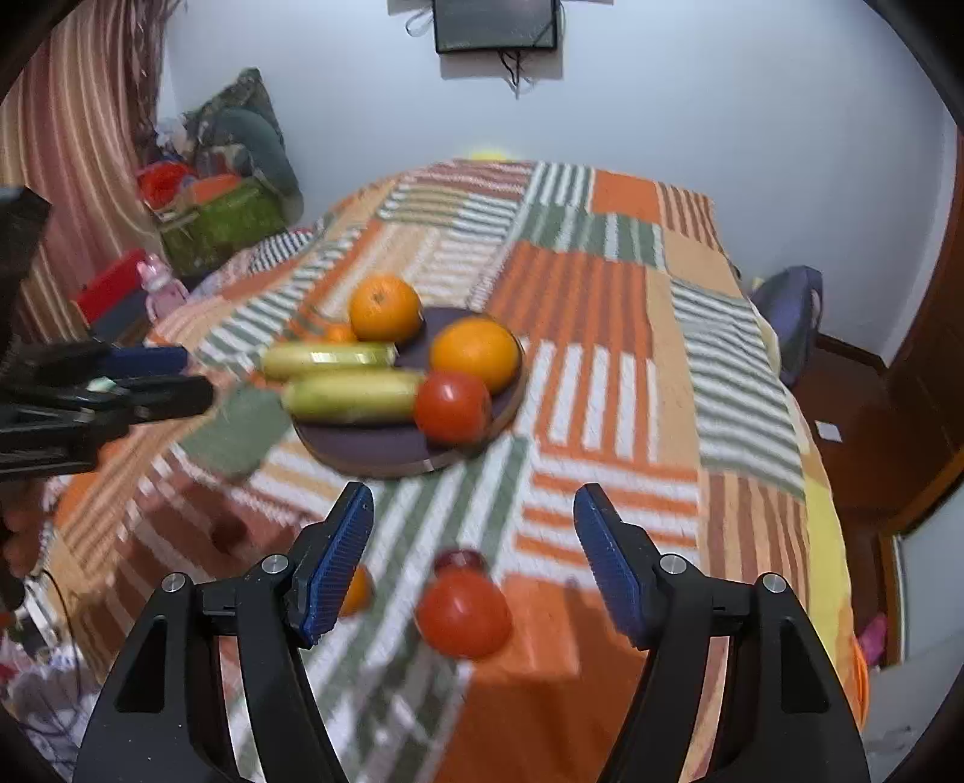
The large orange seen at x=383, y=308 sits 31 centimetres from the camera.
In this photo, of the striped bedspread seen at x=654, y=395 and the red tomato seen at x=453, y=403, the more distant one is the striped bedspread.
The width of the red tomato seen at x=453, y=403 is 5 centimetres.
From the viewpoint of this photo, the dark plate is 25 centimetres away.
